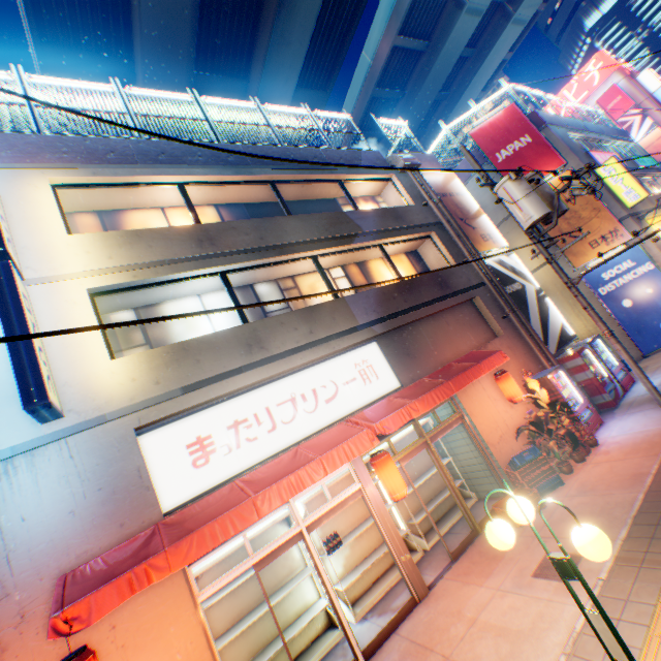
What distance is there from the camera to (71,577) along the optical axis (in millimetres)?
4469

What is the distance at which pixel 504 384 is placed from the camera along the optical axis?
9492 millimetres

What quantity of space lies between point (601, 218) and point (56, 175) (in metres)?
20.5

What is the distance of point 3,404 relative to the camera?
526 cm

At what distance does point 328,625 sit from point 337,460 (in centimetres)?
425

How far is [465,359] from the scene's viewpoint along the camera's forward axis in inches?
381

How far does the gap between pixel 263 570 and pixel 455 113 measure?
121 feet

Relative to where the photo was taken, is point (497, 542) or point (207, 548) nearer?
point (497, 542)

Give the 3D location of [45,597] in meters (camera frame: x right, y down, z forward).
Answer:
(-3.89, 3.65, 4.52)

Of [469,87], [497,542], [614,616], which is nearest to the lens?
[497,542]

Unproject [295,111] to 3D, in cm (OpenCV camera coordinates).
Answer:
(-134, -851, 1282)

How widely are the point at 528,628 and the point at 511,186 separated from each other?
10.2m

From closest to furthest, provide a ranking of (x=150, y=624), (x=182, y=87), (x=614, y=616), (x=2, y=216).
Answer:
(x=614, y=616)
(x=150, y=624)
(x=2, y=216)
(x=182, y=87)

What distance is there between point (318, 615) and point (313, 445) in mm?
4001

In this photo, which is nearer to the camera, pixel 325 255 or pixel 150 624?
pixel 150 624

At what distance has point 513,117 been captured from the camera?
17047 millimetres

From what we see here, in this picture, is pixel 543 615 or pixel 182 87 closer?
pixel 543 615

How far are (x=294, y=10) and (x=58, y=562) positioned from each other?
82.1 ft

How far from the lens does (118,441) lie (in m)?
5.65

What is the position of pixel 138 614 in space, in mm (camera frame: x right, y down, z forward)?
(-2790, 4128, 4812)

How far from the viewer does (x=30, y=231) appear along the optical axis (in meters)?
6.63

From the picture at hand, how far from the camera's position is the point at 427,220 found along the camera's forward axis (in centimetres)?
1301

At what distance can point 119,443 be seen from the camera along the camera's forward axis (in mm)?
5645
